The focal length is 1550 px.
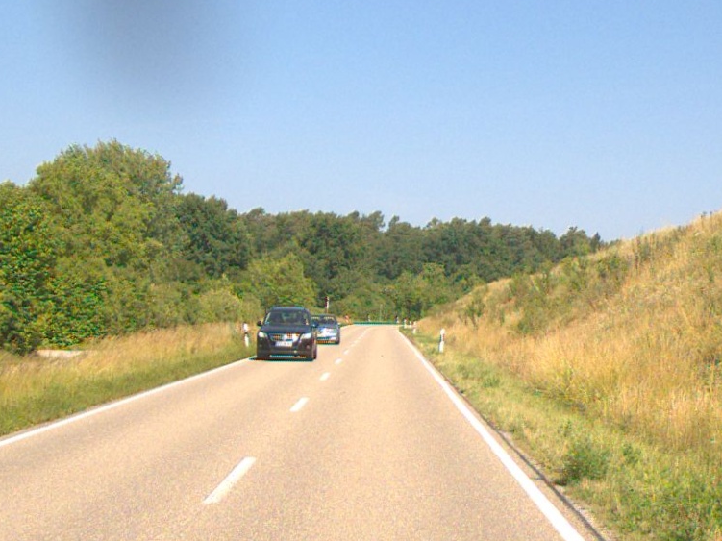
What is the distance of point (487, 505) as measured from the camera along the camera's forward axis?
12.3 meters

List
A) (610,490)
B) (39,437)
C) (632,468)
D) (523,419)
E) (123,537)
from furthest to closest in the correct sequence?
1. (523,419)
2. (39,437)
3. (632,468)
4. (610,490)
5. (123,537)

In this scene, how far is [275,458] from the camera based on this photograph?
16.1m

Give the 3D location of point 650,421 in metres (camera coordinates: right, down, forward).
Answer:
(3.85, 1.91, 20.46)

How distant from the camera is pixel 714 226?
42548mm

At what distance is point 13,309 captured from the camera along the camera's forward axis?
5383 cm

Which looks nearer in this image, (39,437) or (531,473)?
(531,473)

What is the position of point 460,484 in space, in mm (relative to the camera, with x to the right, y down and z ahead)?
(885, 1825, 13792)

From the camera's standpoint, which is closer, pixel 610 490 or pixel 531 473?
pixel 610 490

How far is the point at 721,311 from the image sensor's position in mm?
28975

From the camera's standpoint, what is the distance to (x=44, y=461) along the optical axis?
15252 mm

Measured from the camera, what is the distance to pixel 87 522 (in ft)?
36.3

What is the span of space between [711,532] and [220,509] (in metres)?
3.81

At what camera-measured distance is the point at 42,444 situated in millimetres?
17012

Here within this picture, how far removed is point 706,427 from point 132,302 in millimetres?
61718

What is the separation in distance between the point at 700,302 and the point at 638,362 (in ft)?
25.8

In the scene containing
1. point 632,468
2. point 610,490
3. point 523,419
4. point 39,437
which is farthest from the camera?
point 523,419

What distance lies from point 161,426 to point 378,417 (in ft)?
12.3

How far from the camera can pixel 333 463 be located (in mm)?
15655

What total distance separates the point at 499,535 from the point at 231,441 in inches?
296

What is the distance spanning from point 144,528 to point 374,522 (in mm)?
1692

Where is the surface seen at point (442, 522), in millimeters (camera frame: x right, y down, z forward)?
(599, 1768, 11369)
